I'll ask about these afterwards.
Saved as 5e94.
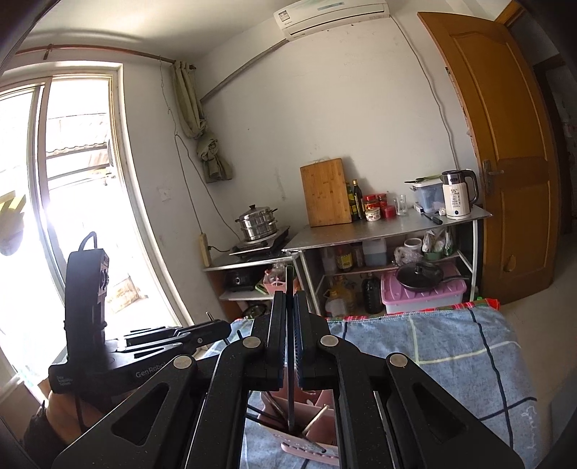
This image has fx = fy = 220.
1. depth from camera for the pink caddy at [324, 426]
0.228 m
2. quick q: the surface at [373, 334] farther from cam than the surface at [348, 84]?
no
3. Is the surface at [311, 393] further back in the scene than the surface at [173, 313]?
no
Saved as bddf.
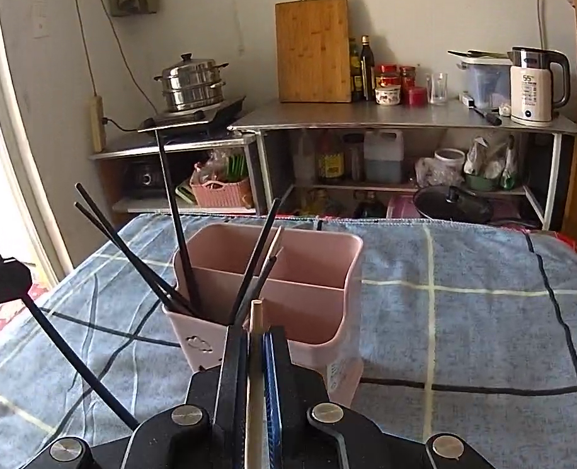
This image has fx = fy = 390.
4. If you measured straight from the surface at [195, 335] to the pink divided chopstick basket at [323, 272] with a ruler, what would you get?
0.118 m
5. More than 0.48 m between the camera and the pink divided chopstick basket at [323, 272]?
no
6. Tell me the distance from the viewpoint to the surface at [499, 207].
1.335 m
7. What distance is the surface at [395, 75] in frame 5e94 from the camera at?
1.064 m
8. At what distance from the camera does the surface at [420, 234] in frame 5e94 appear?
1.356 m
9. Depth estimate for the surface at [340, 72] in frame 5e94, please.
1.200 m
